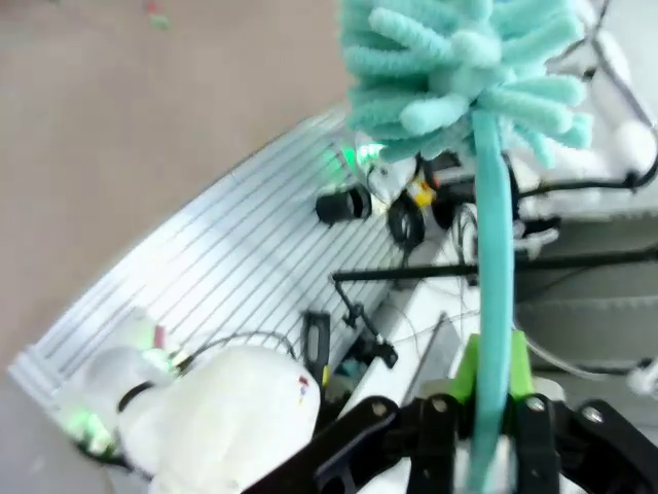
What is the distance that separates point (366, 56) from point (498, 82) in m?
0.048

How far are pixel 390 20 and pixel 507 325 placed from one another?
0.105 meters

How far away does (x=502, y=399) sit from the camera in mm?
102

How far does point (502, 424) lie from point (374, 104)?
11.8cm

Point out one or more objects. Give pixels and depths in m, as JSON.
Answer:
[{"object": "duster", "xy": [463, 72], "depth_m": 0.108}]

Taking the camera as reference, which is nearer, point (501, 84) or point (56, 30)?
point (501, 84)

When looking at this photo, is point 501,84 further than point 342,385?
No

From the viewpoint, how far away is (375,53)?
119 millimetres

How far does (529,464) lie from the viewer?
2.76 inches

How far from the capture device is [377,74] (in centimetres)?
12.5

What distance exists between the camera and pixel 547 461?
2.73 inches

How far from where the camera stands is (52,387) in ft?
1.125

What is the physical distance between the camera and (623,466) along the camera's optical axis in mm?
65

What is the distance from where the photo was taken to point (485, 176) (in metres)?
0.106

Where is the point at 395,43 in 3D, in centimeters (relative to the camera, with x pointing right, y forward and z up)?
(2.2, 11.9, 8.2)

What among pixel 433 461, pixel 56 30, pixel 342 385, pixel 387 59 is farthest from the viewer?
pixel 342 385

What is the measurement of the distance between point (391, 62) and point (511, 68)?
43 mm

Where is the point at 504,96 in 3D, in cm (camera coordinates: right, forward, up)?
(5.5, 10.4, 5.6)
